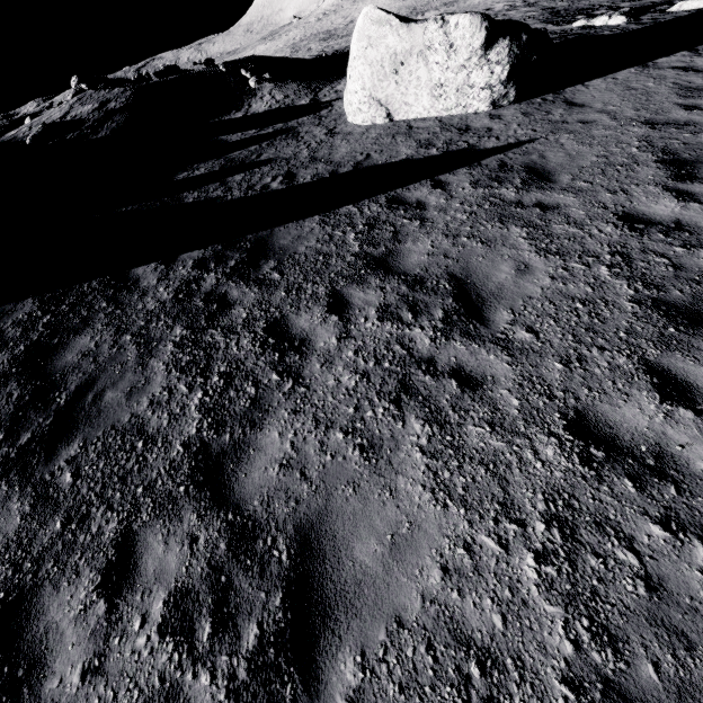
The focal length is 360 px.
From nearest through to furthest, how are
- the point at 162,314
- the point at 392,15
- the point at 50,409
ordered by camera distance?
the point at 50,409
the point at 162,314
the point at 392,15

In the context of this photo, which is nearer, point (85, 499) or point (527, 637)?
point (527, 637)

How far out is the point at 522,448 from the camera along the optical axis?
3.58 metres

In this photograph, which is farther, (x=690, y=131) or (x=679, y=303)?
(x=690, y=131)

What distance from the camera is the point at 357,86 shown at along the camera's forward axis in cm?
1084

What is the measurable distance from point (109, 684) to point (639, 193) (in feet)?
30.4

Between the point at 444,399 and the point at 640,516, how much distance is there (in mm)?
1934

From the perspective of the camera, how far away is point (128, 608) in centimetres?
328

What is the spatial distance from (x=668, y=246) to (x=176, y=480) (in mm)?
7174

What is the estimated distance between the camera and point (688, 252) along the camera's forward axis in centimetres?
496

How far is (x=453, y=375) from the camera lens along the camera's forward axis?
14.2 feet

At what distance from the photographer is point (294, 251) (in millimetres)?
6878

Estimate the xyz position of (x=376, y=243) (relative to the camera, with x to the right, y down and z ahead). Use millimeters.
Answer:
(460, -1966, 6600)

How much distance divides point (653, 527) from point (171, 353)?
19.6 ft

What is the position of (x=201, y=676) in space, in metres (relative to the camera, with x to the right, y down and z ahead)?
(-1.20, 2.58, 2.85)

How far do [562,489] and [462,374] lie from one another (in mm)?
1540

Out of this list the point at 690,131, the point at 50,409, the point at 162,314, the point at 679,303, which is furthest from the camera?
the point at 690,131

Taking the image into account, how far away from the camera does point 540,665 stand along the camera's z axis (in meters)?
2.54

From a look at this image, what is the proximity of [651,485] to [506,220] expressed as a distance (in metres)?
4.70

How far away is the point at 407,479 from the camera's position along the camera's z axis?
360cm

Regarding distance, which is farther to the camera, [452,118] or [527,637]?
[452,118]

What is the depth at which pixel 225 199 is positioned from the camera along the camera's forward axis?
9.19m

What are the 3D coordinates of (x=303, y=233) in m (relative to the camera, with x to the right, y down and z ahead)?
(-0.98, -2.39, 7.32)
